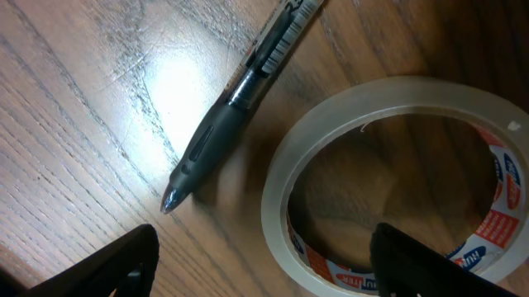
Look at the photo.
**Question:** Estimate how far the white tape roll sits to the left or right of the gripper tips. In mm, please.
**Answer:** 84 to the right

